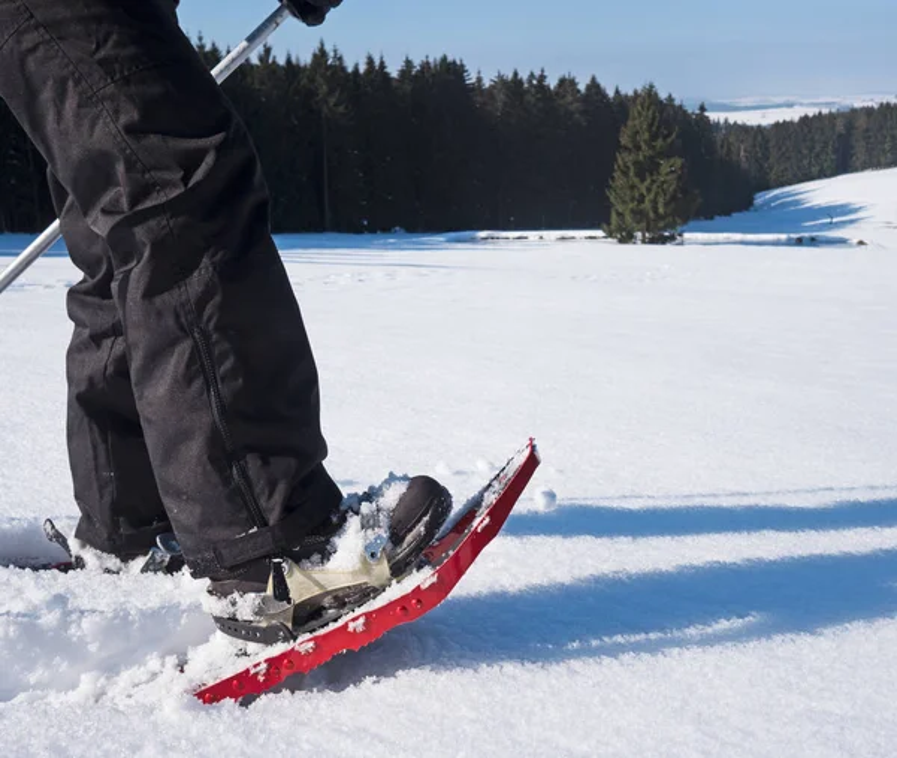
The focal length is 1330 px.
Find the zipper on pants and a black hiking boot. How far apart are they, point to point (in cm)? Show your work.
Zipper on pants: at (224, 431), depth ≈ 145.5 cm
Black hiking boot: at (332, 567), depth ≈ 148.0 cm
Difference across the image ≈ 19.2 cm
Depth difference = 148.0 - 145.5 = 2.5 cm
Total distance = √(difference across the image² + depth difference²) = √(19.2² + 2.5²) = 19.4 cm
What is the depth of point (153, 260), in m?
1.44
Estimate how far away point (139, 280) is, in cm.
145.0
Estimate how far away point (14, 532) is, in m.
1.89
